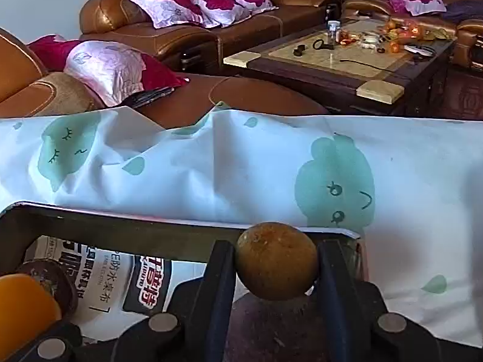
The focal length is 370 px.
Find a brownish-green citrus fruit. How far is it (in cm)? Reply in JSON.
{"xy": [278, 260], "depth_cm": 10.9}
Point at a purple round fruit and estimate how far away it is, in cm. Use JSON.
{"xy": [278, 357], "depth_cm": 11.8}
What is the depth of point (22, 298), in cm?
10.7
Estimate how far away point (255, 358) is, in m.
0.119
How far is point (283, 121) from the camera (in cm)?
22.2
